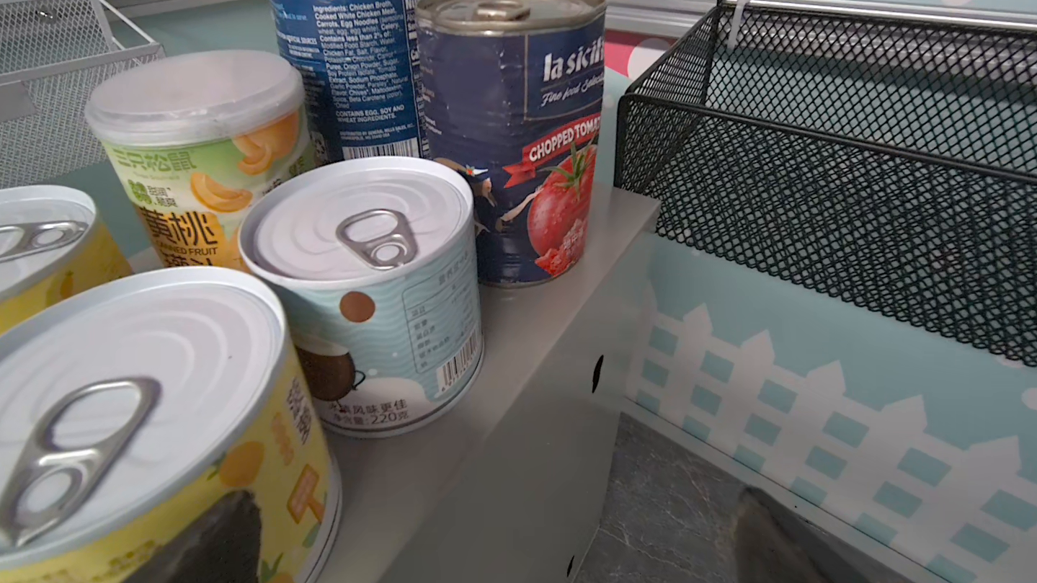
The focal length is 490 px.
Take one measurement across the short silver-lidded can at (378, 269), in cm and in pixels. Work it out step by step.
Real size ≈ 9.6 cm
Edge pixels: (328, 165), (447, 410)
Size in pixels = √((447 − 328)² + (410 − 165)²) = 272 px
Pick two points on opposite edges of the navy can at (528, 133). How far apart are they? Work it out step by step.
Real size ≈ 7.3 cm
Edge pixels: (422, 133), (598, 133)
Size in pixels = 598 − 422 = 176 px
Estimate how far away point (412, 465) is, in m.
0.16
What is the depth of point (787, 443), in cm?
51.0
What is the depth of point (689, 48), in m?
0.32
